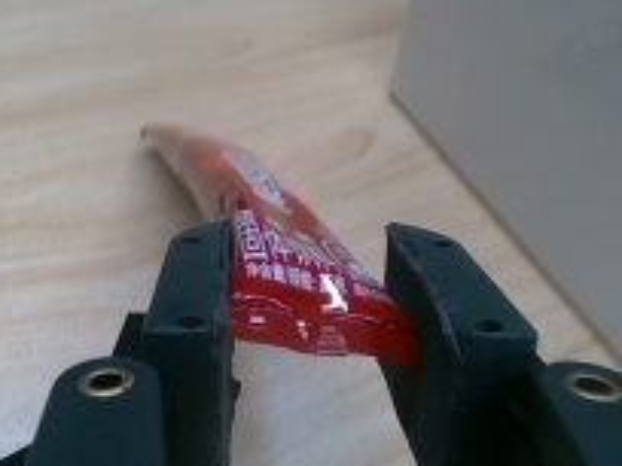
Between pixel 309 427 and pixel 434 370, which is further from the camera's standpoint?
pixel 309 427

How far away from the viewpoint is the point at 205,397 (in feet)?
0.247

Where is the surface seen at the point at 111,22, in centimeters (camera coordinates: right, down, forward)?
(-7.9, -8.3, 25.4)

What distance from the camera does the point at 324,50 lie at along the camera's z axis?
10.20 inches

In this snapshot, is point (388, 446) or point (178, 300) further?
point (388, 446)

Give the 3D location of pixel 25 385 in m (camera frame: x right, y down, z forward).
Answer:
(-0.068, 0.037, 0.151)

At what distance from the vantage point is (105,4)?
0.262m

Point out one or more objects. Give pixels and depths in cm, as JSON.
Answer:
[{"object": "red sachet", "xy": [291, 278], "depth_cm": 9.3}]

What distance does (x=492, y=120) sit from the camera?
199mm

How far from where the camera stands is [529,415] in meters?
0.075

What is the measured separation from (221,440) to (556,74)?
136 millimetres

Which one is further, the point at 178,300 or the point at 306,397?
the point at 306,397

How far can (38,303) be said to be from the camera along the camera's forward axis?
167 millimetres

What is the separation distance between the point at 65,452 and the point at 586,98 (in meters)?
0.150

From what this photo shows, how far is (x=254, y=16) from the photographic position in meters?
0.270

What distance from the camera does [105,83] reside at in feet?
0.753

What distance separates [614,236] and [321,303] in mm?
109

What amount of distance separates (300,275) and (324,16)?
8.08 inches
